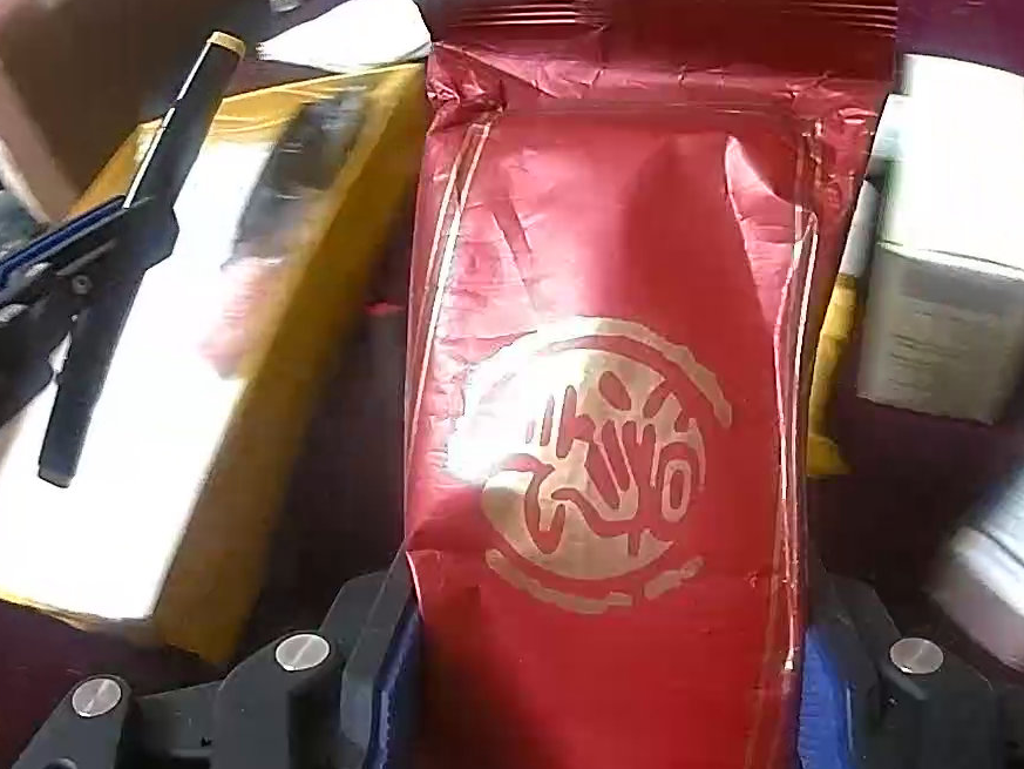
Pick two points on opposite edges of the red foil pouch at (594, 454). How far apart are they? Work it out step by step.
Physical span ≈ 5.6 cm
Opposite edges: (407, 436), (800, 475)
Apparent span = √((800 - 407)² + (475 - 436)²) = 395 px
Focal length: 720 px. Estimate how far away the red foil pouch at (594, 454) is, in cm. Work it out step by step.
Distance from the camera = focal length · physical span / apparent span = 720 · 5.6 / 395 = 10.2 cm
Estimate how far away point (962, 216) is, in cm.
17.3
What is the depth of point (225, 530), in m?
0.218
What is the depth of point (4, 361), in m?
0.110
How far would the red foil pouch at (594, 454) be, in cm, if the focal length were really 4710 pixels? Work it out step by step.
Distance from the camera = focal length · physical span / apparent span = 4710 · 5.6 / 395 = 66.8 cm
